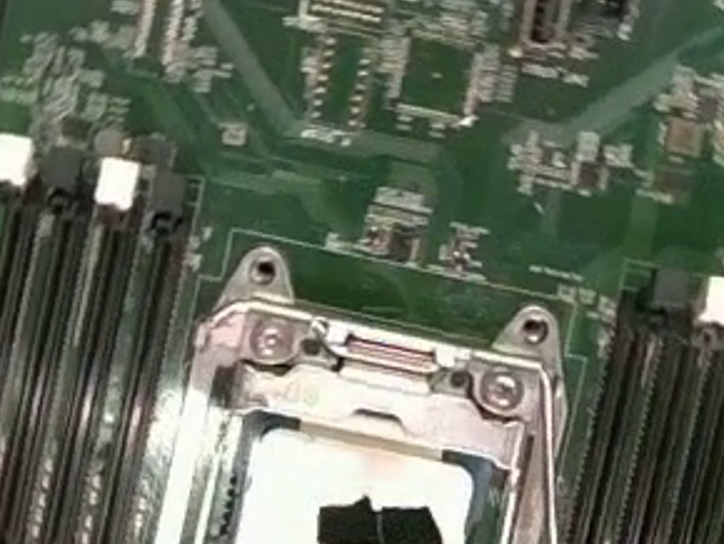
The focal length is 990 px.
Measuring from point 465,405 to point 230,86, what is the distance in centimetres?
7.9

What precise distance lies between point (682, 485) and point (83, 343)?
12.5cm

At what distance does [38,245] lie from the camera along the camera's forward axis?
0.644 ft

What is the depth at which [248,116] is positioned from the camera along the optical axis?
0.652ft

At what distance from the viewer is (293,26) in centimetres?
19.7

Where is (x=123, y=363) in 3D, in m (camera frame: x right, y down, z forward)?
(-0.049, 0.018, 0.202)

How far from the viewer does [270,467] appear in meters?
0.199

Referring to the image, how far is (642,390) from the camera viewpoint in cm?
20.5

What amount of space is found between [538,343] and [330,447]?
47 mm

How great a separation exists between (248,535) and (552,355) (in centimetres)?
7.1

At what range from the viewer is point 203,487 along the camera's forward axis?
0.674ft

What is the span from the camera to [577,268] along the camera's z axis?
204mm

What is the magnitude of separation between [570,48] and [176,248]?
9.0 cm

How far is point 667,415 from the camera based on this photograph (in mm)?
205

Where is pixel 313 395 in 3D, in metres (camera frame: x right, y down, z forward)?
(-0.010, 0.024, 0.199)

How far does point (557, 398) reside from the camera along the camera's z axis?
0.675 feet

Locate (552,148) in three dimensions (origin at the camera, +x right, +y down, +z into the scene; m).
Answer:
(0.039, -0.025, 0.201)
